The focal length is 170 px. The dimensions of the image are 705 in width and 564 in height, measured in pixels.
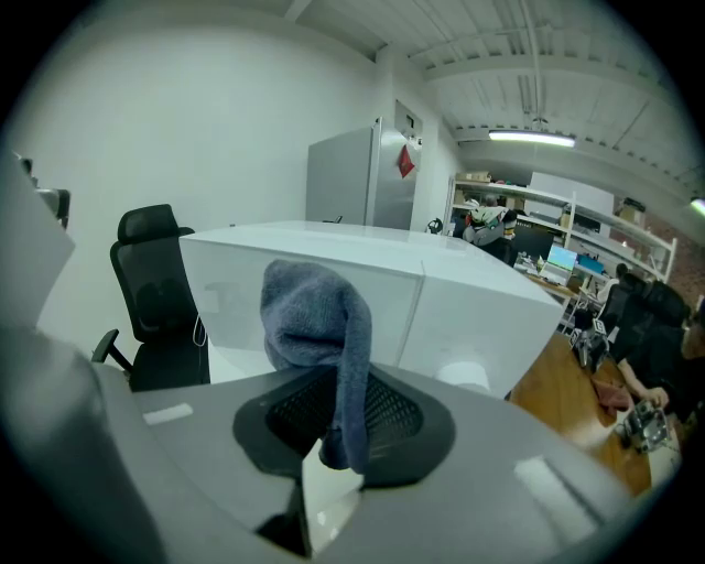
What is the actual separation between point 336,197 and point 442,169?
2.361 metres

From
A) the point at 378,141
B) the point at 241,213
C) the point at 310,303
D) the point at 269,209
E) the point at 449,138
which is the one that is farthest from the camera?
the point at 449,138

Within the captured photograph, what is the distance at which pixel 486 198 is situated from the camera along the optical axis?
99.91 inches

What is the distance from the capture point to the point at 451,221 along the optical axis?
265.0 centimetres

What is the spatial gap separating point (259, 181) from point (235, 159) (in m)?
0.206

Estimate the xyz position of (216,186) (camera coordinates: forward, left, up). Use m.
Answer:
(0.739, 0.791, 0.551)

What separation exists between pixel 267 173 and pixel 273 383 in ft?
4.010

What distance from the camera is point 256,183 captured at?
881mm

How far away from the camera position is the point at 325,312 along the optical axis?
0.094 m

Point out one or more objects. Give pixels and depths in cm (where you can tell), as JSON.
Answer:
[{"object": "microwave", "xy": [463, 303]}, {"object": "cloth", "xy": [316, 321], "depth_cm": 9.4}]

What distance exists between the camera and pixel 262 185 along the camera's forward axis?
2.990 ft

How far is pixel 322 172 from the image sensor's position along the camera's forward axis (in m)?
0.888

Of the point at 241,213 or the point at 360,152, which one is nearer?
the point at 360,152

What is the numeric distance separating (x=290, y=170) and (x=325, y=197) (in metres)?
0.378

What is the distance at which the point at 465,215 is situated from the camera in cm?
276.7

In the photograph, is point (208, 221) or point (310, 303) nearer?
point (310, 303)

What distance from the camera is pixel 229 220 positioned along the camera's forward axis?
0.863 metres

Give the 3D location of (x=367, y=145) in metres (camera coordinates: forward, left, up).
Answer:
(0.663, -0.077, 0.641)
